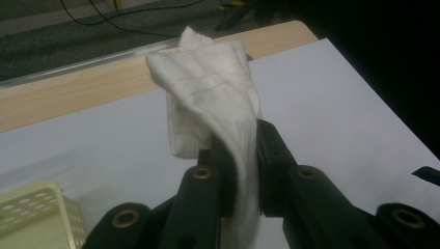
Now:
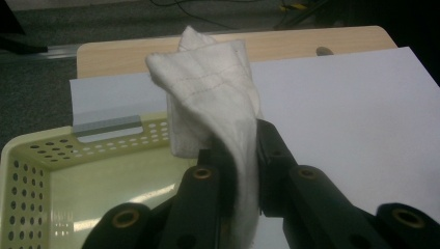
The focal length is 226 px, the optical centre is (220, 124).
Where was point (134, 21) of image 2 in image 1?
[62, 46]
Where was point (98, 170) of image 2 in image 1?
out of view
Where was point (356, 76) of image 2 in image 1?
[277, 80]
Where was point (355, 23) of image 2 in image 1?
[291, 12]
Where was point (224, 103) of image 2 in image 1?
moved
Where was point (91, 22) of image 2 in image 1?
[10, 54]
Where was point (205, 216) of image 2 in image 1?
on the gripper
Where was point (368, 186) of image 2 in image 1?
hidden
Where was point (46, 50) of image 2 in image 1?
out of view
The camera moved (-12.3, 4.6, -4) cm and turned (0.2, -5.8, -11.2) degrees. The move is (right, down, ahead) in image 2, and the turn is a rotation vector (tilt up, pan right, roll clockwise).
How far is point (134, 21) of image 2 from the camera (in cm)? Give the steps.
Same point in image 1: (62, 46)
Lens distortion: small
Corrected for the turn = (62, 46) rotated by (-0.2, 5.8, 11.2) degrees = (110, 26)
Parallax in x = 110 − 134 = -24 px
Pixels from centre = 110 − 220 = -110 px
Depth = (focal length × move right − pixels from centre × move ahead) ÷ parallax = (226 × (-12.3) − (-110) × (-4)) ÷ (-24) = (-2779.8 − 440) ÷ (-24) = -3219.8 ÷ (-24) = 134.2 cm
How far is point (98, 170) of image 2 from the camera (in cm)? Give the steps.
Same point in image 1: out of view, so can't triangulate
Estimated depth ≈ 32.9 cm
